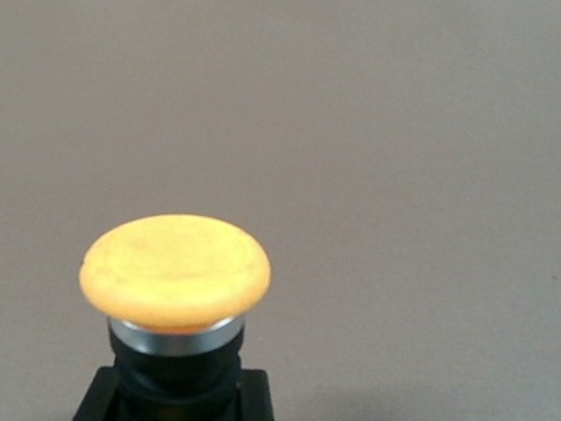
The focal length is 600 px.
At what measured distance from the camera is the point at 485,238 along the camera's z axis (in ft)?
0.738

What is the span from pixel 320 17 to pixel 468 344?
0.219 m

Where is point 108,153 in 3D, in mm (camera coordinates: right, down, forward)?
(-78, -26, 266)

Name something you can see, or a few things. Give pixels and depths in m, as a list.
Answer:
- cap [176,269]: 0.117 m

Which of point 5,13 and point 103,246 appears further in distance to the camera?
point 5,13

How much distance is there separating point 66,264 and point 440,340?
134 mm

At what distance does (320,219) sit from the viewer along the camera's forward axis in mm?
233

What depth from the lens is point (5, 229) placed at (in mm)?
233

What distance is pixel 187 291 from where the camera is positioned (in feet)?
0.365

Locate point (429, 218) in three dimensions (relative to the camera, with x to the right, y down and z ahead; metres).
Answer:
(0.055, 0.003, 0.233)

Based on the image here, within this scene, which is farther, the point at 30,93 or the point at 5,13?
the point at 5,13

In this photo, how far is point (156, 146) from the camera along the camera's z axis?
268 millimetres

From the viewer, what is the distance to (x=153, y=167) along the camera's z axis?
0.845 ft

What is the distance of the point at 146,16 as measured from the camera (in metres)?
0.358

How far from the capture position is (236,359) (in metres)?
0.130

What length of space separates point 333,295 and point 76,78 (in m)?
0.192

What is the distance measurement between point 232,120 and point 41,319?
12.7 cm

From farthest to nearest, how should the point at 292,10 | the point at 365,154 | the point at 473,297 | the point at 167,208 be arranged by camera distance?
1. the point at 292,10
2. the point at 365,154
3. the point at 167,208
4. the point at 473,297
